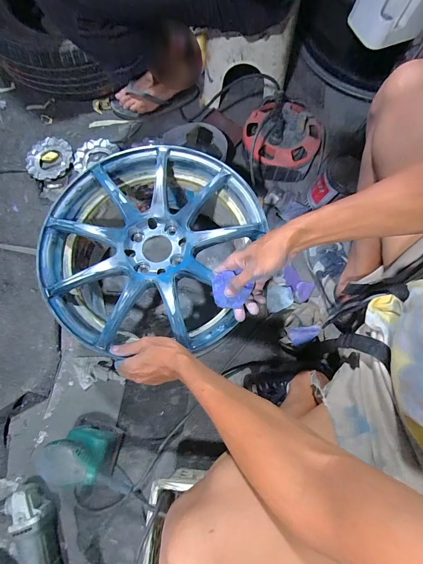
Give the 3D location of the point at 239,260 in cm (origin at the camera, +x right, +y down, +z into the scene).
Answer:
(4.3, -3.2, 42.0)

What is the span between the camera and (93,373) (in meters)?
0.64

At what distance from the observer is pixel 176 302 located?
49.8 centimetres

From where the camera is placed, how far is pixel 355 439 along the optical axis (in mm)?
323

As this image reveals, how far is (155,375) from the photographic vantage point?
43.7 centimetres

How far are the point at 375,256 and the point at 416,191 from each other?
0.812 feet

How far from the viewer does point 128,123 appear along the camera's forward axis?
0.82 metres

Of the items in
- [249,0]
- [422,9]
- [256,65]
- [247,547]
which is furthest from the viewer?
[256,65]

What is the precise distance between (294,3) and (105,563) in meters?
1.21

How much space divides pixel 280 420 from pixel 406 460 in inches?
6.14

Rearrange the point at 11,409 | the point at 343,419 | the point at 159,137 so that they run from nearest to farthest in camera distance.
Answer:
the point at 343,419
the point at 11,409
the point at 159,137

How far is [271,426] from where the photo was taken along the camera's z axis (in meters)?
0.28

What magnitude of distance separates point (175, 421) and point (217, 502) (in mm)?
388

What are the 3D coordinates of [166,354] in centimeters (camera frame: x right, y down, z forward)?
(-6.8, 11.1, 42.3)

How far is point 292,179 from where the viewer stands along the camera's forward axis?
749mm

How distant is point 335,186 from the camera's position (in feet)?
2.14

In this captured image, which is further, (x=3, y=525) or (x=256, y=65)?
(x=256, y=65)

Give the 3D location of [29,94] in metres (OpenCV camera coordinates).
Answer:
(-0.552, -0.568, 0.841)

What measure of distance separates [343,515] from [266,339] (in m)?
0.48

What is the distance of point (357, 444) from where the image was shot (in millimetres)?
317

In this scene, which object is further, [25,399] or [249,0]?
[25,399]

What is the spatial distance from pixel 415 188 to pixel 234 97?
0.68 m

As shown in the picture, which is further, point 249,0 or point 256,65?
point 256,65
